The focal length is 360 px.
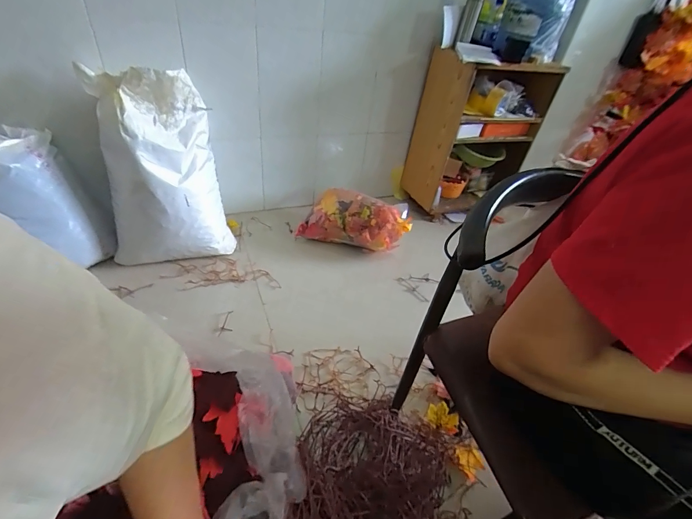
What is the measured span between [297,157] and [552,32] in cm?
126.5

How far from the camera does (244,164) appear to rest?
193.4 centimetres

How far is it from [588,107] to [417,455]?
213.3 centimetres

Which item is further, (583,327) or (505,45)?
(505,45)

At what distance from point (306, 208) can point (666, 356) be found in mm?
1628

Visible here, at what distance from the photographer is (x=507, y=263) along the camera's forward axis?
77.8cm

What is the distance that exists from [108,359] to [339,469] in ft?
2.491

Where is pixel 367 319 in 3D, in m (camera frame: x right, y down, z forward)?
(0.084, 0.231, 1.371)

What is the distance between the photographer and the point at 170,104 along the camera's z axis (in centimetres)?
116.0

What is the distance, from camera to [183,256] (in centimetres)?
139.2

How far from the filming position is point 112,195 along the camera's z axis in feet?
4.073

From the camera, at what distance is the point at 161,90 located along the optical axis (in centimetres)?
111.9

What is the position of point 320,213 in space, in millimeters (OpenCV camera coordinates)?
(-111, -198, 1533)

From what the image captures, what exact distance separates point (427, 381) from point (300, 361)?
409mm

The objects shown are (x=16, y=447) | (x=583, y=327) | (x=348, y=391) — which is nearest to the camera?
(x=16, y=447)

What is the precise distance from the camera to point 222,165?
1941 millimetres

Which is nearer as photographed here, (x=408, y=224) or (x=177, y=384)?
(x=177, y=384)

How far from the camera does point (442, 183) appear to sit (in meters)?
1.898

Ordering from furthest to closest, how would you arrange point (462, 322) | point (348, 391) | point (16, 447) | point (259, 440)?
point (348, 391)
point (462, 322)
point (259, 440)
point (16, 447)

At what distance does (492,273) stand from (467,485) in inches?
21.46

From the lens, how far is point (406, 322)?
136.2 centimetres

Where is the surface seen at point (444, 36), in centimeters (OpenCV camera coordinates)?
(44.2, -99.4, 159.3)
